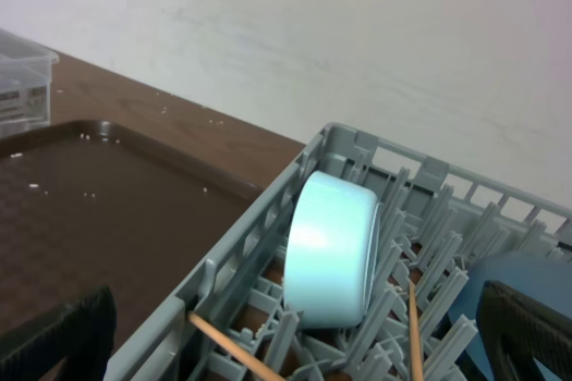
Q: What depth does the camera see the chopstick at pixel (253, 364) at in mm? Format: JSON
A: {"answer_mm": 183}
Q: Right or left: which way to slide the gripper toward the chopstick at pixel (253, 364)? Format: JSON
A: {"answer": "left"}
